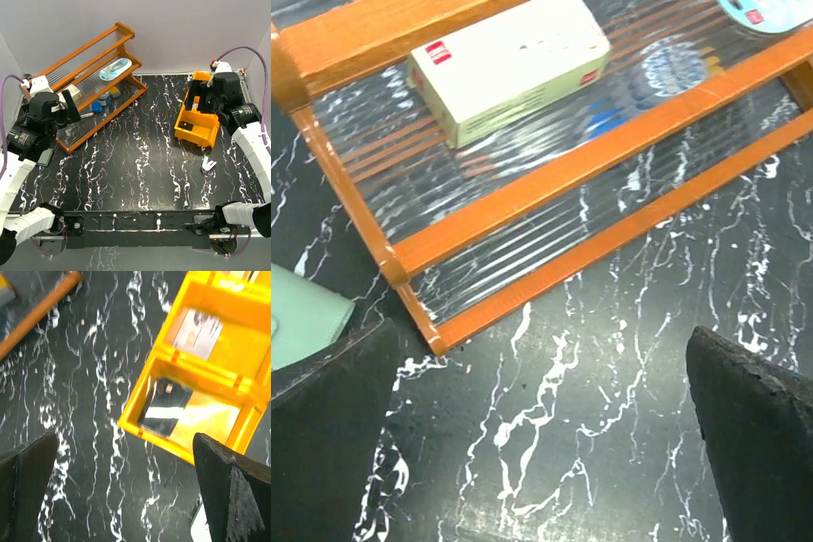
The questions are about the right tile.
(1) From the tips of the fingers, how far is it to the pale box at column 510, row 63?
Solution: Approx. 19.0 centimeters.
